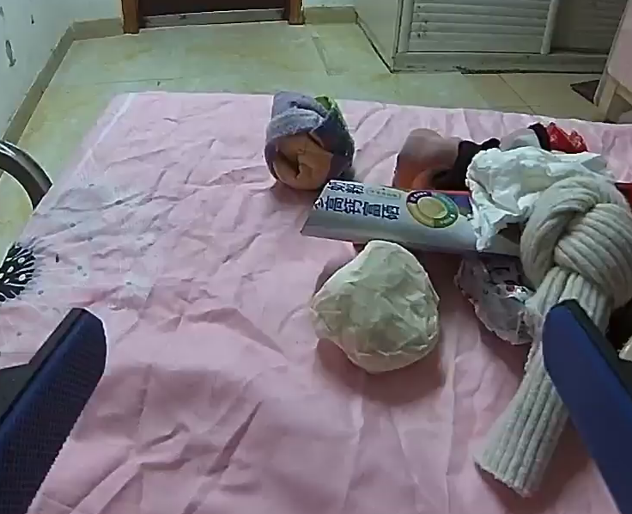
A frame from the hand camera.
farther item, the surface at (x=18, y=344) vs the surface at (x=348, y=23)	the surface at (x=348, y=23)
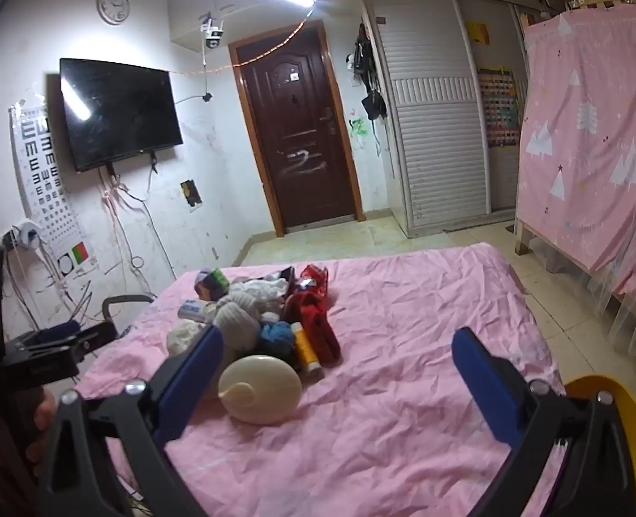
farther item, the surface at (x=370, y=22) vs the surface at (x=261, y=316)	the surface at (x=370, y=22)
